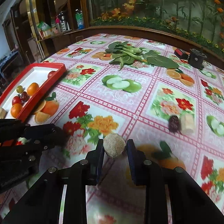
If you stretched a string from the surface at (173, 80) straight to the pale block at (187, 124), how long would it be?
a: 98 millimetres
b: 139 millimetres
b
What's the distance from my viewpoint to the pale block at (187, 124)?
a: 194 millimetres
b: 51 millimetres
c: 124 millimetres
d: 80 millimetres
c
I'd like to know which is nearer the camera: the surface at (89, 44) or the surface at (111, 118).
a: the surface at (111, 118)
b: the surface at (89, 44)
a
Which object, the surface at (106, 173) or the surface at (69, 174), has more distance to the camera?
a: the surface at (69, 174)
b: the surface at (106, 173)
b
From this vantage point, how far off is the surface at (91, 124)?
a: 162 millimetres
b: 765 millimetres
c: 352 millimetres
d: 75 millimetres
a
